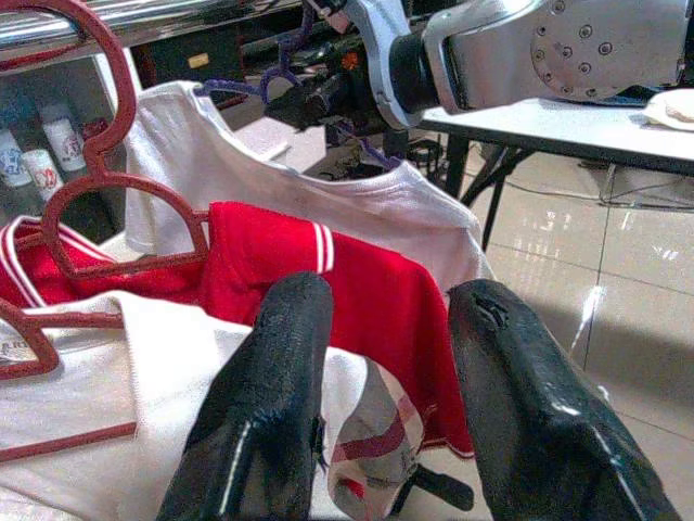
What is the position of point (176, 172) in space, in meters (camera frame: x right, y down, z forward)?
(-0.153, -0.081, 0.389)

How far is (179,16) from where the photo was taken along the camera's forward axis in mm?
223

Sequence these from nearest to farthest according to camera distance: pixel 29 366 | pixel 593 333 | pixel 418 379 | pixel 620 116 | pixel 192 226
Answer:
pixel 29 366, pixel 192 226, pixel 418 379, pixel 620 116, pixel 593 333

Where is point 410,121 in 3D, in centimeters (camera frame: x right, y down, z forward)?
(3.8, -8.9, 27.5)

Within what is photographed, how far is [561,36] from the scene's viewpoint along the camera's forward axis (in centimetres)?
21.0

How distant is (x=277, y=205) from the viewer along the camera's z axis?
0.364 m

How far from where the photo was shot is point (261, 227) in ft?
0.779

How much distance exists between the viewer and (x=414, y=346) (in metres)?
0.304

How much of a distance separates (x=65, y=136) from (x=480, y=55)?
669mm

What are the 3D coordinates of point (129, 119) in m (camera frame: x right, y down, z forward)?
(-0.092, -0.061, 0.185)

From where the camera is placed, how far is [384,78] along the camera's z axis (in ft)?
0.832

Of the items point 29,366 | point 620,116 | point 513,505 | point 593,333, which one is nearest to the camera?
point 513,505

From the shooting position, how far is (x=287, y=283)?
0.089 meters

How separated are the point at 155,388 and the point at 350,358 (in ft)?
0.326

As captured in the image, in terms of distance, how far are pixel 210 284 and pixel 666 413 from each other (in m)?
1.127

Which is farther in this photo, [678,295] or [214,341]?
[678,295]

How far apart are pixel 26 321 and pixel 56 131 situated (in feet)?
2.039

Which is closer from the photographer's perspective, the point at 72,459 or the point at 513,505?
the point at 513,505

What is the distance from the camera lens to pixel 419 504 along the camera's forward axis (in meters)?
0.869

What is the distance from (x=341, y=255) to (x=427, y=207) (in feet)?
0.310

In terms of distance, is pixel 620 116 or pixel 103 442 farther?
pixel 620 116

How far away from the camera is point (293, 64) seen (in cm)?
28.8

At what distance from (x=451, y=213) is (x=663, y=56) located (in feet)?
0.516
